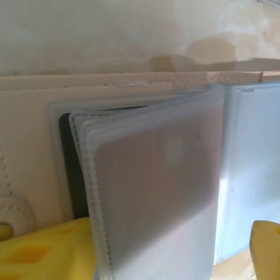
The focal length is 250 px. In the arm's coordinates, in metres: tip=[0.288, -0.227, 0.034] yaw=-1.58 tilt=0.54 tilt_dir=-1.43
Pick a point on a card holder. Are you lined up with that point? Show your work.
Card holder: pixel (13, 132)
Spot straight below the gripper: (169, 225)
Offset right in the image ≈ -0.045 m
Offset up in the image ≈ 0.041 m
Image right, in the arm's axes = (cos(yaw), sin(yaw)) = (cos(-1.58), sin(-1.58)) = (-0.009, -1.000)
Image up, in the arm's axes = (-sin(yaw), cos(yaw)) = (1.000, -0.009)
Move = offset right × image right + offset up × image up = -0.045 × (-0.009, -1.000) + 0.041 × (1.000, -0.009) = (0.041, 0.045) m
Goal = tip + move = (0.288, -0.227) + (0.041, 0.045) = (0.329, -0.182) m
Distance to move = √(0.041² + 0.045²) = 0.061 m
Lined up (within 0.02 m)? 0.061 ≥ 0.02, so no
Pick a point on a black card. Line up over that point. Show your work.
Black card: pixel (70, 170)
Spot straight below the gripper: (169, 225)
Offset right in the image ≈ -0.031 m
Offset up in the image ≈ 0.026 m
Image right, in the arm's axes = (cos(yaw), sin(yaw)) = (cos(-1.58), sin(-1.58)) = (-0.009, -1.000)
Image up, in the arm's axes = (-sin(yaw), cos(yaw)) = (1.000, -0.009)
Move = offset right × image right + offset up × image up = -0.031 × (-0.009, -1.000) + 0.026 × (1.000, -0.009) = (0.026, 0.031) m
Goal = tip + move = (0.288, -0.227) + (0.026, 0.031) = (0.314, -0.196) m
Distance to move = √(0.026² + 0.031²) = 0.040 m
Already lined up (within 0.02 m)? 0.040 ≥ 0.02, so no
